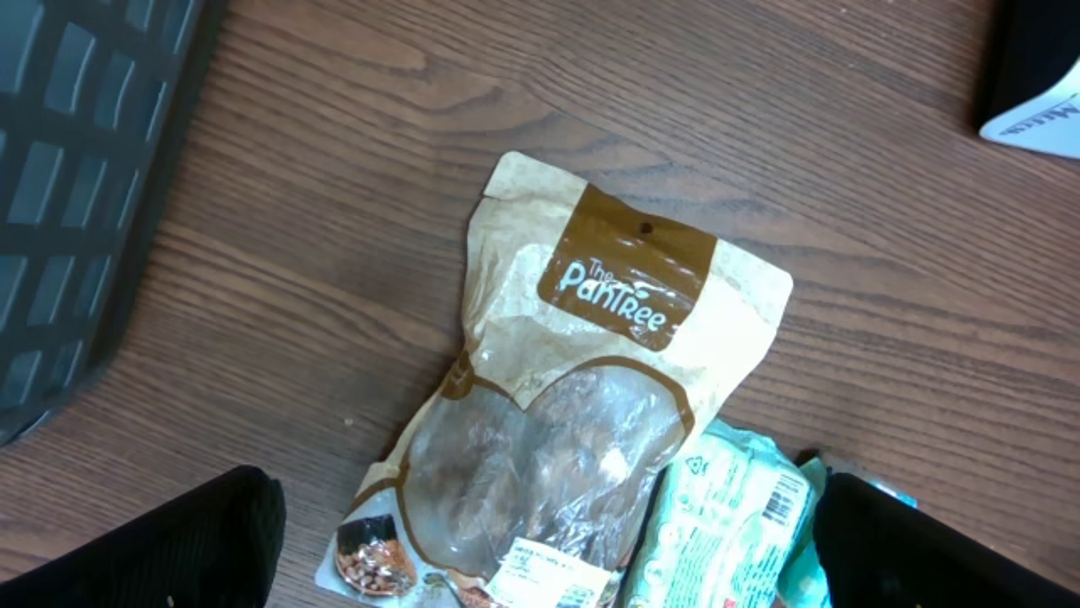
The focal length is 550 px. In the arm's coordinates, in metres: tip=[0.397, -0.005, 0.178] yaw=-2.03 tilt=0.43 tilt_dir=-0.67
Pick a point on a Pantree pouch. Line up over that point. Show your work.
Pantree pouch: pixel (620, 309)
Where the gripper would land: (507, 369)
Error right in the picture ≈ 0.052 m
Error up in the picture ≈ 0.027 m
Picture right, in the arm's axes = (cos(yaw), sin(yaw)) = (cos(-2.03), sin(-2.03)) = (-0.443, -0.896)
Picture up, in the arm's axes = (-sin(yaw), cos(yaw)) = (0.896, -0.443)
Move = error right × picture right + error up × picture up = 0.052 × (-0.443, -0.896) + 0.027 × (0.896, -0.443) = (0.001, -0.059) m
New position = tip + move = (0.397, -0.005) + (0.001, -0.059) = (0.398, -0.064) m
Distance to move = √(0.001² + (-0.059)²) = 0.059 m
Already lined up (within 0.02 m)? 0.059 ≥ 0.02, so no
